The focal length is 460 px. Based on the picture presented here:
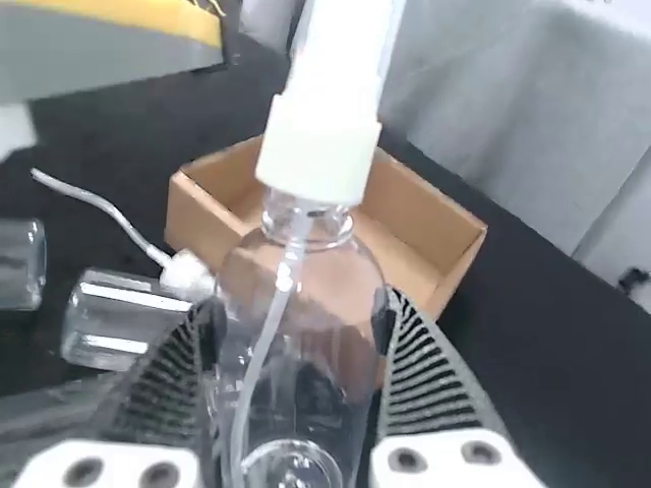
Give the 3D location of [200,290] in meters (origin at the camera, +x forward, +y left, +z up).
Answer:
(0.257, 0.066, -0.029)

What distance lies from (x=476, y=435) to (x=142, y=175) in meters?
0.30

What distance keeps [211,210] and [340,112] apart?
17.3cm

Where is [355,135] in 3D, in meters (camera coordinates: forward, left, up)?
(0.087, -0.007, 0.019)

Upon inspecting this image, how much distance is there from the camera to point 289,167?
91 millimetres

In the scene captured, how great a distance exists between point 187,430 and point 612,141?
0.63 metres

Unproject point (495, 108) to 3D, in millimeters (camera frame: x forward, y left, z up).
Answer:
(581, -220, 163)

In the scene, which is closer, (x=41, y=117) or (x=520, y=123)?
(x=41, y=117)

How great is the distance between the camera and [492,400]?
0.927 feet

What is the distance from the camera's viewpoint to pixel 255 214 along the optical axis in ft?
1.08

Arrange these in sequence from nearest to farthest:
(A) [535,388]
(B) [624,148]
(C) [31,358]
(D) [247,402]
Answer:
(D) [247,402]
(C) [31,358]
(A) [535,388]
(B) [624,148]

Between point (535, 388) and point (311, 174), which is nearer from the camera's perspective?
point (311, 174)

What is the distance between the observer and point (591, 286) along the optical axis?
0.40m

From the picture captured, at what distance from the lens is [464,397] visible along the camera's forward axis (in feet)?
0.29

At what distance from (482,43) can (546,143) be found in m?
0.15

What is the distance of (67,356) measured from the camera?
0.686ft

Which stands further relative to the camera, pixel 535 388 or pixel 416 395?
pixel 535 388

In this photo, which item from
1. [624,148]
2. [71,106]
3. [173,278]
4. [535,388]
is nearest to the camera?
[173,278]

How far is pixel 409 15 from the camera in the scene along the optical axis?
0.55 meters

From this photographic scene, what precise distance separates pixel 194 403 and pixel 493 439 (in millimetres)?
57

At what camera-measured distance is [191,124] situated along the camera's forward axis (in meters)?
0.40

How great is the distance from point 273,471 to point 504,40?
1.811ft

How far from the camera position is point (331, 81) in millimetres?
85
